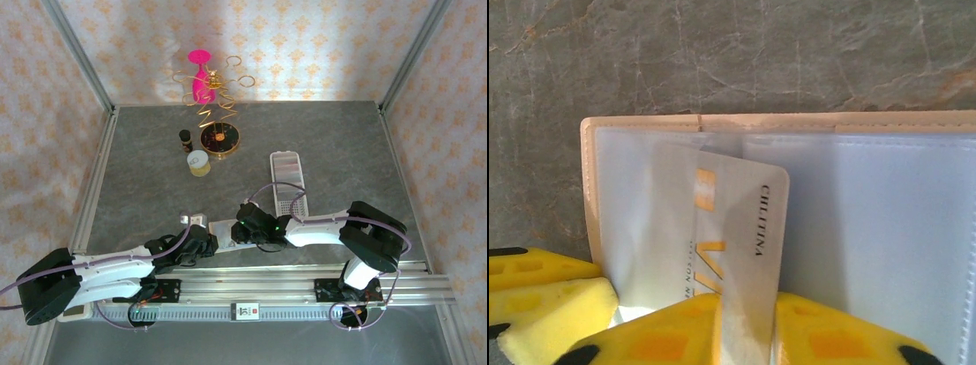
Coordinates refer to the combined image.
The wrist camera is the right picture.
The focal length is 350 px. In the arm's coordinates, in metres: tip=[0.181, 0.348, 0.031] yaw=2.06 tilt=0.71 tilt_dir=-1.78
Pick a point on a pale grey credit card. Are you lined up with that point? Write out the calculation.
Pale grey credit card: at (743, 227)
Going straight down, the gripper lands at: (747, 309)
Error right in the picture ≈ 0.000 m
Error up in the picture ≈ 0.023 m
Picture right, in the arm's axes = (cos(yaw), sin(yaw)) = (cos(2.06), sin(2.06)) = (-0.470, 0.883)
Picture up, in the arm's axes = (-sin(yaw), cos(yaw)) = (-0.883, -0.470)
Move = error right · picture right + error up · picture up = 0.000 · (-0.470, 0.883) + 0.023 · (-0.883, -0.470) = (-0.020, -0.011) m
Goal = tip + move = (0.181, 0.348) + (-0.020, -0.011) = (0.161, 0.337) m
Length of the move = √((-0.020)² + (-0.011)²) = 0.023 m
Lined up (within 0.02 m)? 0.023 ≥ 0.02, so no
